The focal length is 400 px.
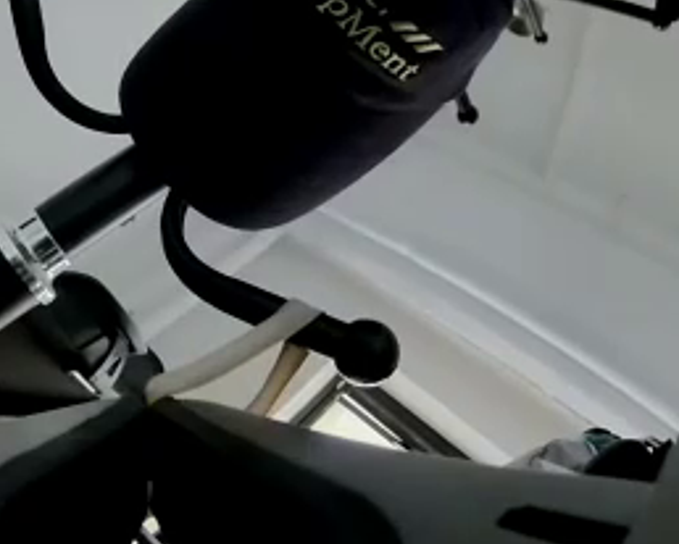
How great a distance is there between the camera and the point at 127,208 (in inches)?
6.50

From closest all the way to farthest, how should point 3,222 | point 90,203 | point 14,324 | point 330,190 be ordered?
point 3,222 < point 90,203 < point 330,190 < point 14,324

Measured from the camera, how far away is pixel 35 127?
112.3 centimetres

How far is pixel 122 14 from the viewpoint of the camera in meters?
1.193

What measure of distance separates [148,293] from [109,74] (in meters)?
1.024

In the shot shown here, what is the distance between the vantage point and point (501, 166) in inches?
99.02

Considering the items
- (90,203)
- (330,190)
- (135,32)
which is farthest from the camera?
(135,32)

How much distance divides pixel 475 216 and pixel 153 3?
1.900 m

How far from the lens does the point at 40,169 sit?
1234mm

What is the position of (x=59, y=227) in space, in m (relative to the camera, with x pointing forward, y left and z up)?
(0.142, 0.118, 0.017)

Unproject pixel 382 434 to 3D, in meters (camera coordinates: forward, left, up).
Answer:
(2.021, -0.238, -0.771)

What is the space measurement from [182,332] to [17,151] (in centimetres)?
110.2

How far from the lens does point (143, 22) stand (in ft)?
4.230

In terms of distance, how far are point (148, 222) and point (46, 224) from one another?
1.908m

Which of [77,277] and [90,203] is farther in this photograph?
[77,277]

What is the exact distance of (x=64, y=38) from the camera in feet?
3.415

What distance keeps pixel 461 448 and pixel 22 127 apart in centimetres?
229.3

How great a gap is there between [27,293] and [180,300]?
172.4 centimetres

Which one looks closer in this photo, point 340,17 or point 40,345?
point 340,17

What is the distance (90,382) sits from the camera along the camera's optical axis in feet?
2.108

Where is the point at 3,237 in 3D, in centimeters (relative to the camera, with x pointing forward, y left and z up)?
(12.2, 13.3, 1.0)

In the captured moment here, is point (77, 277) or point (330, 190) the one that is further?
point (77, 277)

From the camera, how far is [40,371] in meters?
0.636
